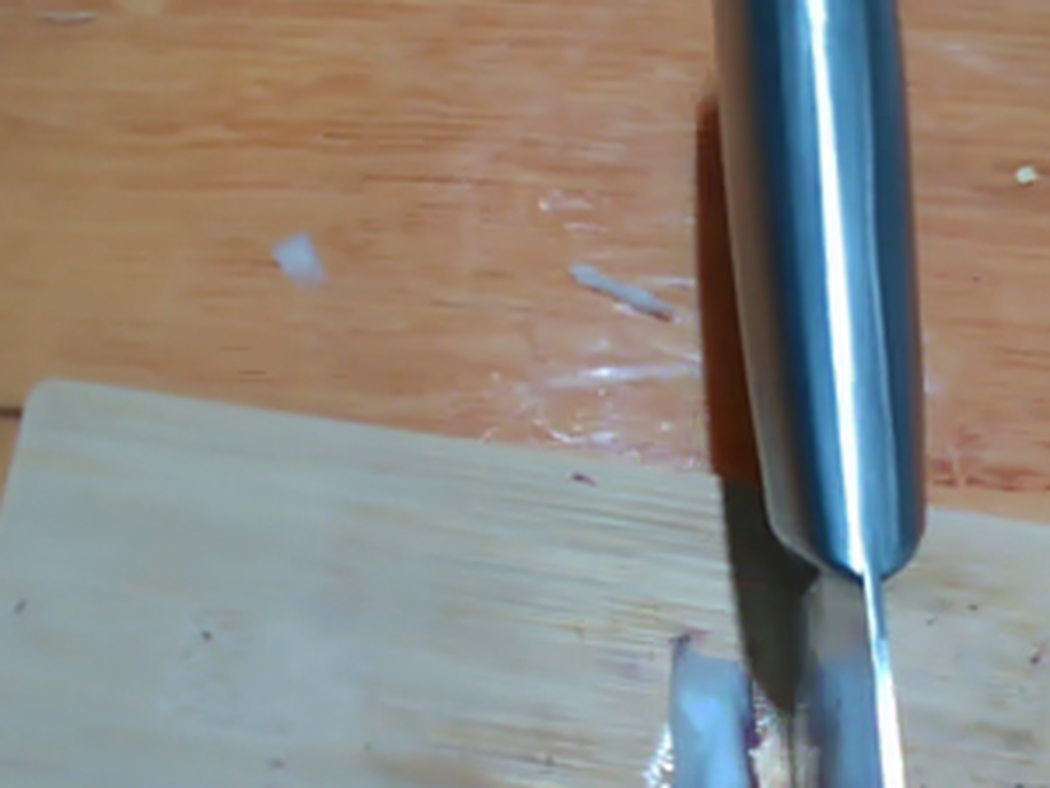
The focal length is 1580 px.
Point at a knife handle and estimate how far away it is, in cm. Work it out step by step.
Pixel: (810, 78)
Opposite edges: (735, 259), (910, 249)
Span in the image = sqrt((910 - 735)**2 + (259 - 249)**2) = 175 px
True span ~ 2.1 cm
Depth = focal length * true span / span in the image = 1580 * 2.1 / 175 = 19.0 cm
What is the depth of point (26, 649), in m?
0.267
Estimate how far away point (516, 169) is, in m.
0.298
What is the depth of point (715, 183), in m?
0.295
